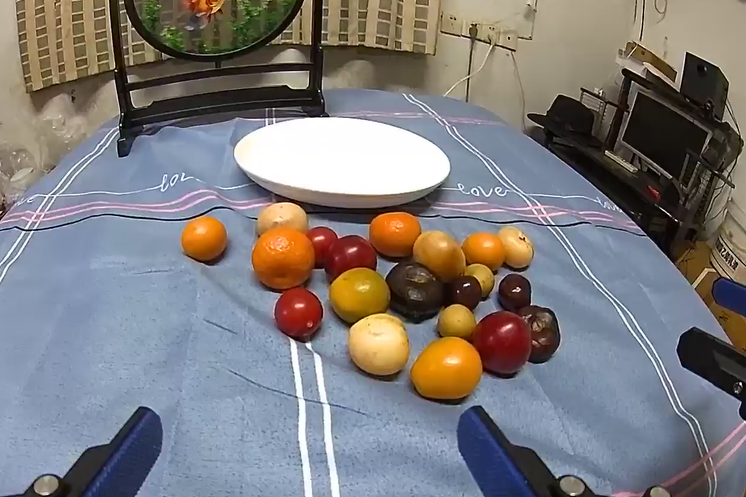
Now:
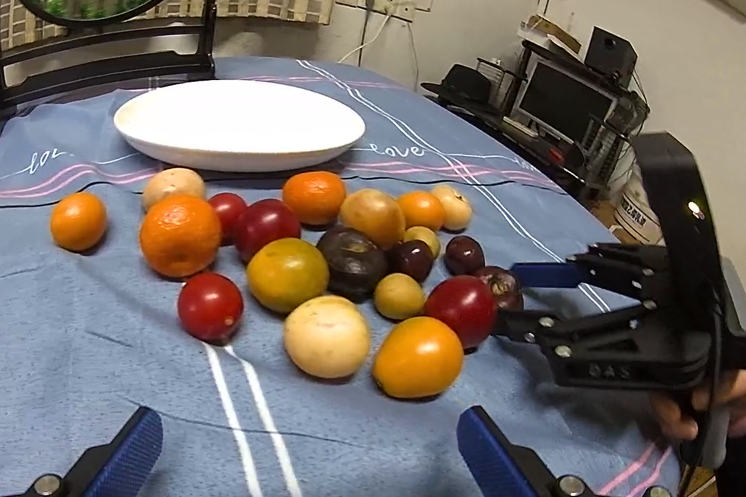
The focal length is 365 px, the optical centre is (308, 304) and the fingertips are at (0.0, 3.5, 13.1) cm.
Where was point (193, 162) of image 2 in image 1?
[299, 196]
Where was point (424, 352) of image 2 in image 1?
[449, 364]
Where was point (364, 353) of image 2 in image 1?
[404, 359]
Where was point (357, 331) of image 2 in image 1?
[398, 341]
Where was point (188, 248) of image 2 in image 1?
[288, 268]
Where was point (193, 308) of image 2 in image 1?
[285, 312]
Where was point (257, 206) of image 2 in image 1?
[345, 239]
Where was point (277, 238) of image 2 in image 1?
[355, 267]
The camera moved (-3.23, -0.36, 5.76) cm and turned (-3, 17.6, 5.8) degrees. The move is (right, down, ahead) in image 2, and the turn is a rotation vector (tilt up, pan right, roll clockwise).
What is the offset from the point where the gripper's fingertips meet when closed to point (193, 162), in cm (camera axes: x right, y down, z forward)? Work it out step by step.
Match in image 1: (299, 196)
Lens distortion: too large to triangulate
Estimated depth ≈ 25.6 cm
Right of the camera ≈ -8.9 cm
Down from the camera ≈ -10.9 cm
Offset = (right, down, depth) − fingertips = (-8.9, -10.9, 25.6) − (0.0, 3.5, 13.1) = (-8.9, -14.4, 12.5) cm
If I closed now, would that point be between the fingertips? no
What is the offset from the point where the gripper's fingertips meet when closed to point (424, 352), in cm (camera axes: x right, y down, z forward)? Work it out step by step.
Match in image 1: (449, 364)
Lens distortion: small
Without the rotation = (449, 364) rotated by (3, -17.6, -5.8) degrees = (334, 333)
Disparity in x = 334 − 424 = -90 px
Pixels from centre = 334 − 308 = 26 px
Depth = (focal length × move right − pixels from centre × move ahead) / disparity = (365 × (-3.23) − 26 × 5.76) / (-90) = (-1178.95 − 149.76) / (-90) = -1328.71 / (-90) = 14.8 cm
Right of the camera ≈ 4.9 cm
Down from the camera ≈ 2.0 cm
Offset = (right, down, depth) − fingertips = (4.9, 2.0, 14.8) − (0.0, 3.5, 13.1) = (4.9, -1.5, 1.7) cm
If I closed now, would that point be between the fingertips? no
